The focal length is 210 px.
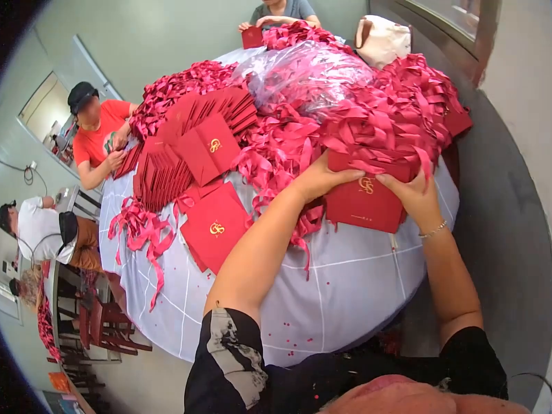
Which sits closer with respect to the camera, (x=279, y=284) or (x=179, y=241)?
(x=279, y=284)

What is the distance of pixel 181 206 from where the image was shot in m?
0.524

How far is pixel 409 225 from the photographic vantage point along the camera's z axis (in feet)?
1.152

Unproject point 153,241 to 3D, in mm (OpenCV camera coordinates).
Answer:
(-333, 91, 501)

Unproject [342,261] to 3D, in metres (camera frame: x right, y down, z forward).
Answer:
(0.122, 0.101, 0.369)

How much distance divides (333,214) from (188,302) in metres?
0.373

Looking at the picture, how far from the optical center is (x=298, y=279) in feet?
1.243

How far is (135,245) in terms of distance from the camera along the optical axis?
0.522 meters

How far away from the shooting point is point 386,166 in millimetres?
294

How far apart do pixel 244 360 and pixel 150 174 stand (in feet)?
1.732

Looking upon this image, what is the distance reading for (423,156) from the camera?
0.248 m

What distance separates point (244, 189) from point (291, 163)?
0.418 feet

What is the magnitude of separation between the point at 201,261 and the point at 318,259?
10.07 inches

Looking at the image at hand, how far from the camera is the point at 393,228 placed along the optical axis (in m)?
0.345

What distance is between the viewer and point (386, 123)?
27.1 cm

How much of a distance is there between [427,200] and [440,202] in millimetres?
151

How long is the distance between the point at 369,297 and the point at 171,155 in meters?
0.598

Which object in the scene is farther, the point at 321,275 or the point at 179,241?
the point at 179,241

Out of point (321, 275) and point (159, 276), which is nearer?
point (321, 275)

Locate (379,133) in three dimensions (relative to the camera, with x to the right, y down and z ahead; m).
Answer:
(0.146, -0.107, 0.264)

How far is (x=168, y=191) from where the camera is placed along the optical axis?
0.536m
